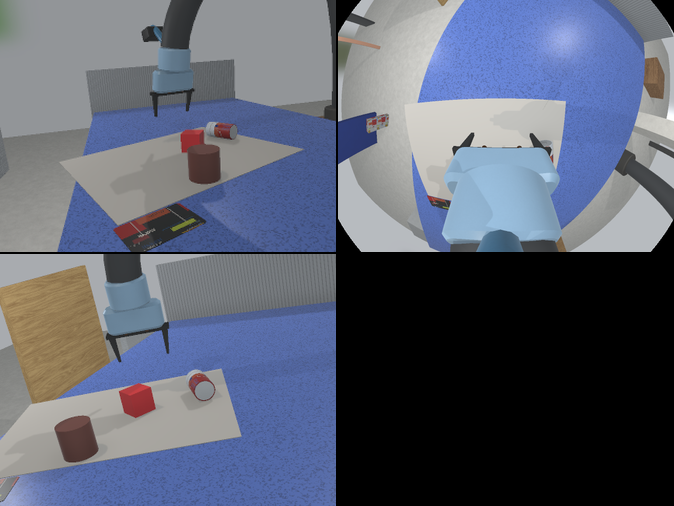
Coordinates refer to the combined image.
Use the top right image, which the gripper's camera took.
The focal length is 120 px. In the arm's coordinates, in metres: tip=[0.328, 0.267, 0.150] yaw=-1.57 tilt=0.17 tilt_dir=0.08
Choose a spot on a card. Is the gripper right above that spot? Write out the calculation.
Card: pixel (439, 202)
Where the gripper would land: (502, 124)
Offset right in the picture ≈ -0.199 m
Offset up in the picture ≈ -0.254 m
Picture right, in the arm's axes = (cos(yaw), sin(yaw)) = (cos(-1.57), sin(-1.57)) = (0.001, -1.000)
Picture up, in the arm's axes = (-sin(yaw), cos(yaw)) = (1.000, 0.001)
Move = offset right * picture right + offset up * picture up = -0.199 * (0.001, -1.000) + (-0.254) * (1.000, 0.001) = (-0.254, 0.199) m
Target = tip + move = (0.328, 0.267) + (-0.254, 0.199) = (0.074, 0.466) m
Distance to move = sqrt((-0.254)^2 + 0.199^2) = 0.323 m
Lined up (within 0.02 m)? 0.323 >= 0.02, so no
